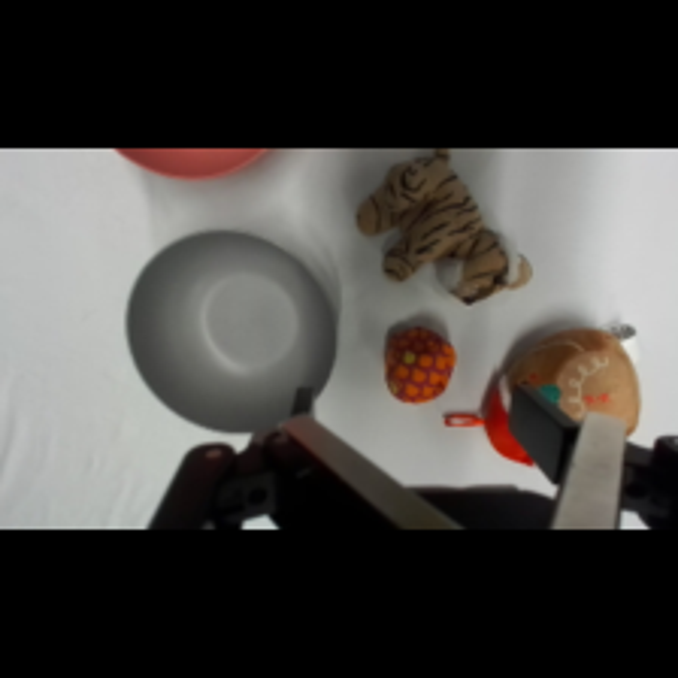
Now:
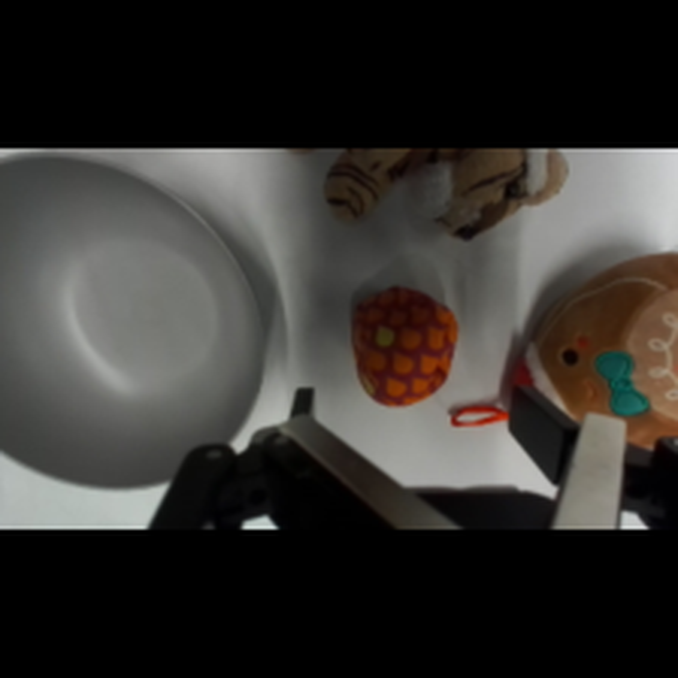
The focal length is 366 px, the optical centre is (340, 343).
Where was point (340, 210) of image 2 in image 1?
[390, 275]
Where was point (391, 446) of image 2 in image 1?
[400, 435]
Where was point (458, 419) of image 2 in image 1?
[449, 421]
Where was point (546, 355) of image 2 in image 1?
[511, 383]
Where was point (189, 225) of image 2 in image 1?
[293, 271]
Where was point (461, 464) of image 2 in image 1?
[448, 455]
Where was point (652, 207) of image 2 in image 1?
[591, 296]
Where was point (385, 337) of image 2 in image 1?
[409, 357]
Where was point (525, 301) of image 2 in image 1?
[503, 345]
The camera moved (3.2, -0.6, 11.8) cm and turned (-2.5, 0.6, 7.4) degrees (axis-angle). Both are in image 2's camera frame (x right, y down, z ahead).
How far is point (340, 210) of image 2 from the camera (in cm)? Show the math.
Same point in image 1: (390, 275)
Lens distortion: small
With the camera's turn undone = (390, 275) rotated by (2.5, -0.6, -7.4) degrees = (376, 253)
Shift in y = 253 − 210 = 43 px
Pixels from centre = 253 − 343 = -90 px
Depth = (focal length × move down − pixels from centre × move ahead) / shift = (366 × (-0.6) − (-90) × 11.8) / 43 = (-219.6 − (-1062)) / 43 = 842.4 / 43 = 19.6 cm
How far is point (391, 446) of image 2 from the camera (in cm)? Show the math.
Same point in image 1: (400, 435)
Lens distortion: small
With the camera's turn undone = (400, 435) rotated by (2.5, -0.6, -7.4) degrees = (406, 410)
Shift in y = 410 − 446 = -36 px
Pixels from centre = 410 − 343 = 67 px
Depth = (focal length × move down − pixels from centre × move ahead) / shift = (366 × (-0.6) − 67 × 11.8) / (-36) = (-219.6 − 790.6) / (-36) = -1010.2 / (-36) = 28.1 cm
